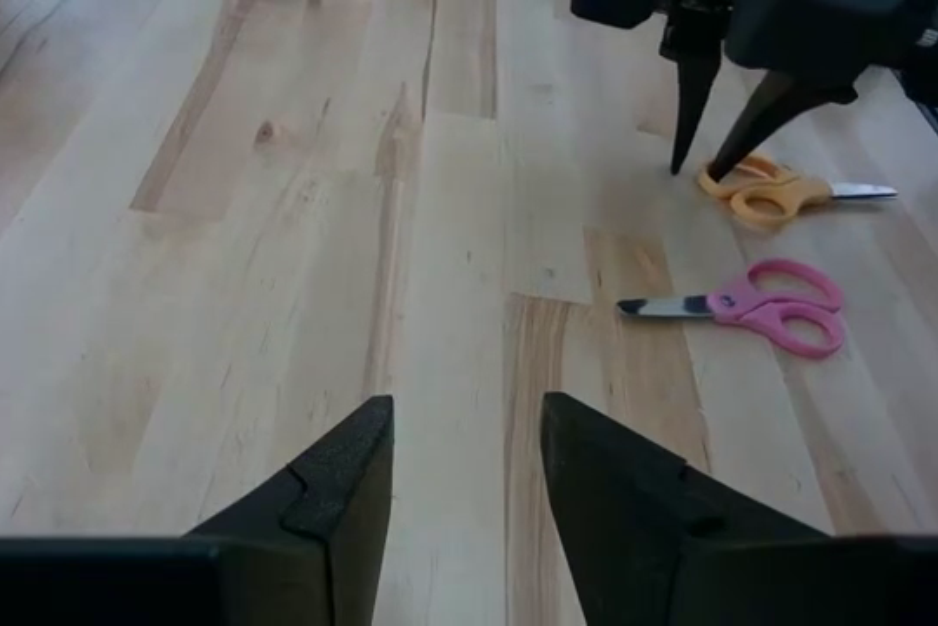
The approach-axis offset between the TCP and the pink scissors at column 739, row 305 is 0.153 metres.
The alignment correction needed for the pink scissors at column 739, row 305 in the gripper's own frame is 0.140 metres to the right and 0.029 metres down.
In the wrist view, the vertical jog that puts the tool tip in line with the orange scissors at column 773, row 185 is 0.018 metres up.
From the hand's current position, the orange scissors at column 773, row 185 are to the right.
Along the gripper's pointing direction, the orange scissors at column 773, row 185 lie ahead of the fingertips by 0.233 metres.
